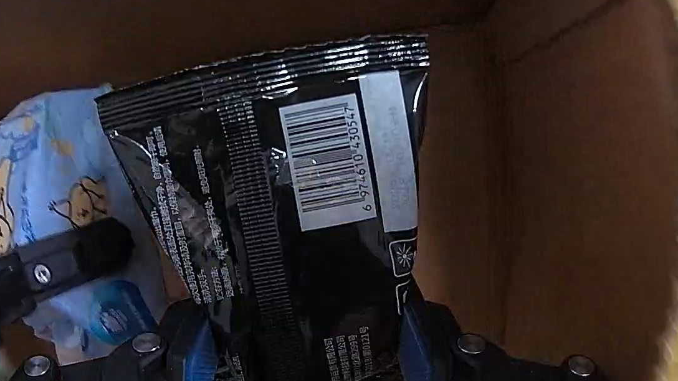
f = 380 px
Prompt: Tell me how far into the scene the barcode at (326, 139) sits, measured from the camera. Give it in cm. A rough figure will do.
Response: about 7 centimeters

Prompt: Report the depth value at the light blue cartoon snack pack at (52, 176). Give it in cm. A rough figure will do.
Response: about 10 centimeters

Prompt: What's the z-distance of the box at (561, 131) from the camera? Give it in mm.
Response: about 86 millimeters

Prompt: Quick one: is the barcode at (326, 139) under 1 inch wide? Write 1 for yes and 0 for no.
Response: 1

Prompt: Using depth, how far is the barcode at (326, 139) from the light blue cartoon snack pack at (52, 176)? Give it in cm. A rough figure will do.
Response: about 9 centimeters

